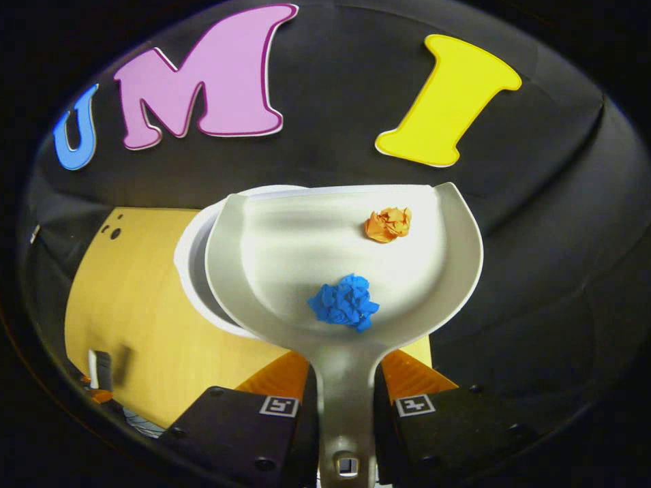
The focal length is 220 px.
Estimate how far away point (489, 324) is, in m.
0.578
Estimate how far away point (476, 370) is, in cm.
61.0
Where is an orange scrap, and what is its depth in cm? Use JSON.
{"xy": [388, 224], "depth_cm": 16.6}
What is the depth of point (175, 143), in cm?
27.8
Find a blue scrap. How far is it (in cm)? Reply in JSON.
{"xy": [344, 302], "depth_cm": 15.2}
